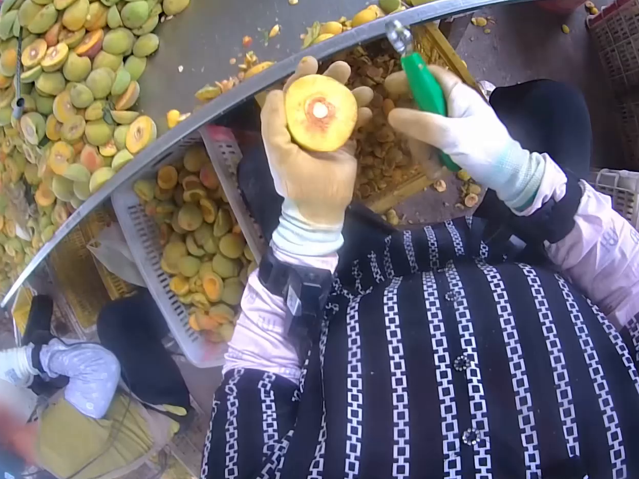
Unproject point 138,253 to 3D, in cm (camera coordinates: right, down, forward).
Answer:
(-46.3, 3.4, 70.7)

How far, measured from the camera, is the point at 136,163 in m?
0.444

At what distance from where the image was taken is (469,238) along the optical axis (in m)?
0.361

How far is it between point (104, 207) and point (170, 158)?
46.0 cm

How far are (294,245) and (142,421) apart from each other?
771 millimetres

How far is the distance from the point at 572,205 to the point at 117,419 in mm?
870

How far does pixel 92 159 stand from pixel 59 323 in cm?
126.5

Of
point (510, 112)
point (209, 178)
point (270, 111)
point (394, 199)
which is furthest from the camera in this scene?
point (209, 178)

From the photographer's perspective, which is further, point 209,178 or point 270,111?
point 209,178

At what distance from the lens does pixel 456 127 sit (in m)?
0.208

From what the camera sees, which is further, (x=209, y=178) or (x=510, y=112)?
(x=209, y=178)

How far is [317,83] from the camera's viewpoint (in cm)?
24.3

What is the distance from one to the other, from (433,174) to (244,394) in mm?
255

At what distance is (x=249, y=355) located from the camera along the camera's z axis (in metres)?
0.291

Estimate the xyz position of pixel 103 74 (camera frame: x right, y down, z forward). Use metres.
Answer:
(-0.392, -0.296, 0.406)

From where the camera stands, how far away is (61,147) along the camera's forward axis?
432mm

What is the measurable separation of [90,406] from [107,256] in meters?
0.478

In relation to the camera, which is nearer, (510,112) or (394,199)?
(510,112)

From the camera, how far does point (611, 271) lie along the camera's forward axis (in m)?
0.181

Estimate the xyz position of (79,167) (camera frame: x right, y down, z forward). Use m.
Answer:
(-0.446, -0.133, 0.444)

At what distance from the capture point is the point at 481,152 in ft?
0.678

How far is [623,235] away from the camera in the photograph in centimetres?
17.2

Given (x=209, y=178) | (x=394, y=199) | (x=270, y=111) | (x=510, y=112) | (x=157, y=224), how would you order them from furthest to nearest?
1. (x=157, y=224)
2. (x=209, y=178)
3. (x=394, y=199)
4. (x=510, y=112)
5. (x=270, y=111)
